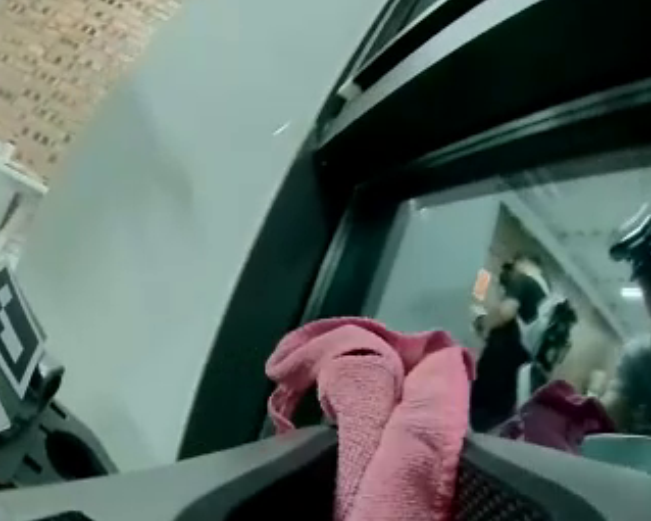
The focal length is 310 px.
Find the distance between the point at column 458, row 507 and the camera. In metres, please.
The point at column 458, row 507 sits about 0.074 m away.
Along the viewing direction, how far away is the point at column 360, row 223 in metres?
Its depth is about 0.439 m.
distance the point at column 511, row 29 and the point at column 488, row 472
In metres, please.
It's about 0.213 m.
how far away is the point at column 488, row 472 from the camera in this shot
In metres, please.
The point at column 488, row 472 sits about 0.064 m away.
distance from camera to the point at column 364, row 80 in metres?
Estimated at 0.324 m.
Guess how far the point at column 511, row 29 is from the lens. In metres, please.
Roughly 0.133 m.
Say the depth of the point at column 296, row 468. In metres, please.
About 0.075 m.
